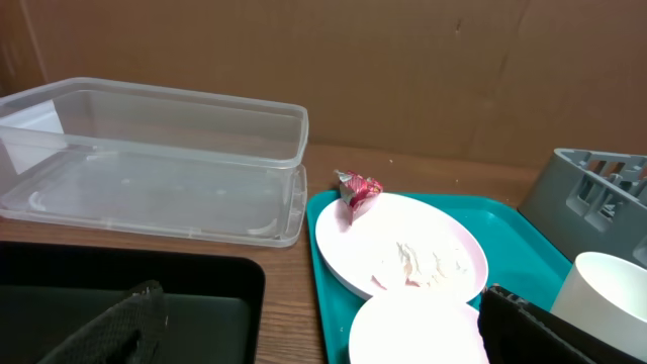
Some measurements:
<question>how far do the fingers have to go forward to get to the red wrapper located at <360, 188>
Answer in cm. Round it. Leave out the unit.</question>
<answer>30</answer>
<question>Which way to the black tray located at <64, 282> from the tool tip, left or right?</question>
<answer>left</answer>
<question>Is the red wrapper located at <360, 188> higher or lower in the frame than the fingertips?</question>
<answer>higher</answer>
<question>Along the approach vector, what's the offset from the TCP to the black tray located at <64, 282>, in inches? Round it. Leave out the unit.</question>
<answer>5</answer>
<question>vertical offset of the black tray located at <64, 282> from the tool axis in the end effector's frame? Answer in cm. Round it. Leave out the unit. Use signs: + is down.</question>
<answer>12</answer>
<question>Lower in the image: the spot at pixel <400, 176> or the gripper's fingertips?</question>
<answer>the gripper's fingertips</answer>
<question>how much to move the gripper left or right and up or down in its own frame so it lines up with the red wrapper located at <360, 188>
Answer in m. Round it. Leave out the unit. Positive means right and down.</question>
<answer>(0.04, 0.12)</answer>
